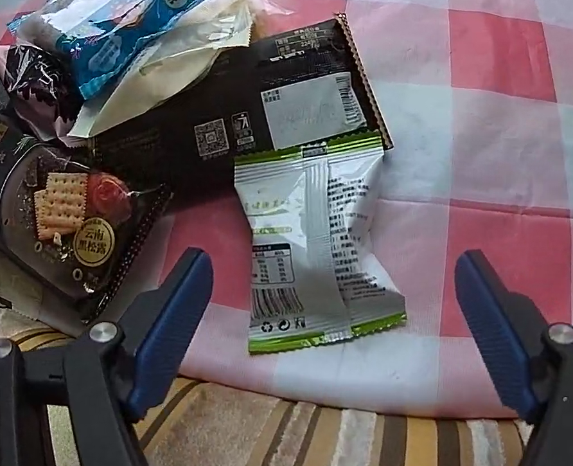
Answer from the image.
Question: Now find how far the spot at (146, 253) is from the spot at (337, 151).
(A) 92 millimeters (B) 191 millimeters (C) 396 millimeters (D) 823 millimeters
Answer: (A) 92 millimeters

Question: Is it more than 300 millimeters from the camera to the spot at (337, 151)?
(A) No (B) Yes
Answer: (A) No

Question: Please tell me the depth of the spot at (224, 217) as seen from the camera.
(A) 88 millimeters (B) 164 millimeters (C) 303 millimeters (D) 48 millimeters
Answer: (B) 164 millimeters

Question: closest to cam between the spot at (102, 264) and the spot at (146, 253)?
(A) the spot at (146, 253) (B) the spot at (102, 264)
Answer: (B) the spot at (102, 264)

Question: Find the distance between the spot at (446, 266) and the camera.
(A) 143 millimeters (B) 88 millimeters
Answer: (A) 143 millimeters

Question: what is distance of the spot at (204, 22) to the camera
(A) 157 millimeters (B) 728 millimeters (C) 338 millimeters
Answer: (A) 157 millimeters

